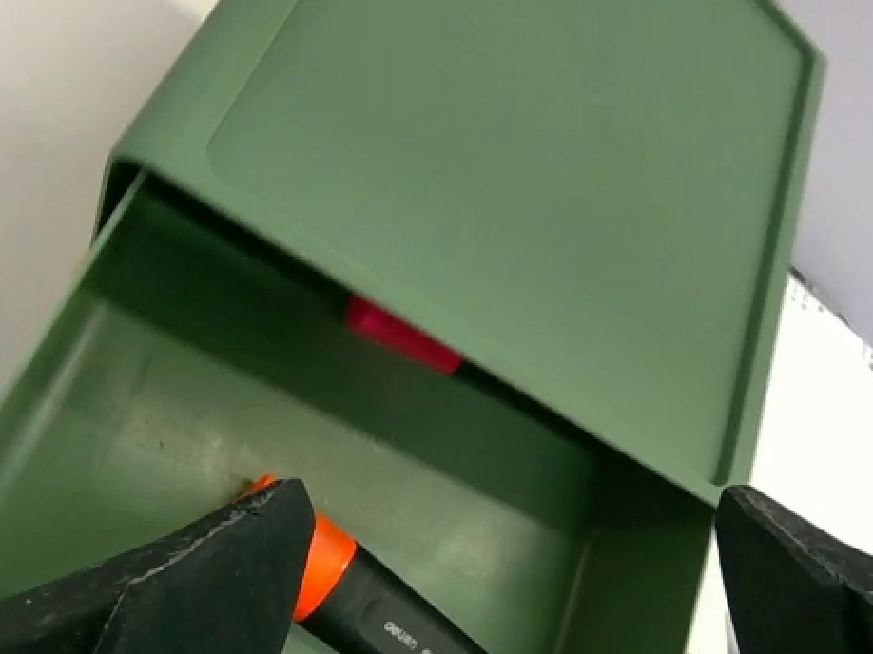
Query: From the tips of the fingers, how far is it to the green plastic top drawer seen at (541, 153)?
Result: 10.3 cm
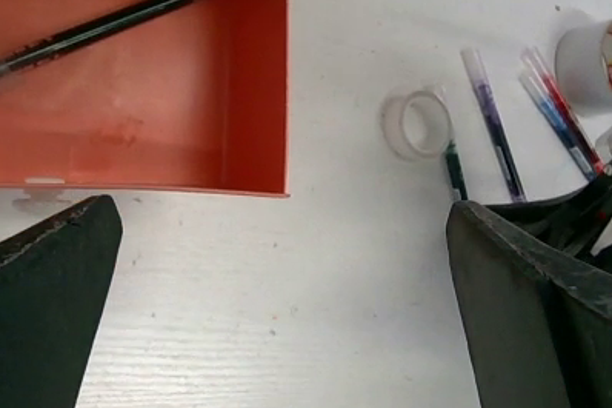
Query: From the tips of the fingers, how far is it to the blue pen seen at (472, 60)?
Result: 38.6 cm
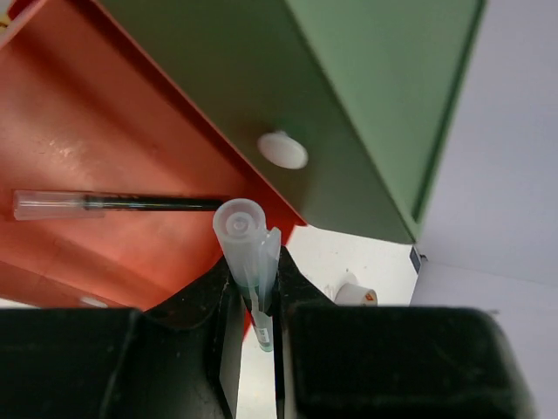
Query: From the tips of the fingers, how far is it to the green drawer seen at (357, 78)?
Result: 7.9 cm
